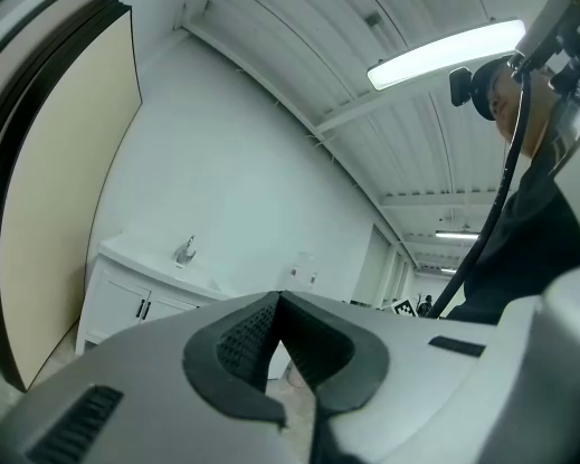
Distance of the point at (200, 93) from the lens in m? 1.17
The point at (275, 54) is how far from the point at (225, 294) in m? 2.27
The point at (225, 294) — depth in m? 1.06
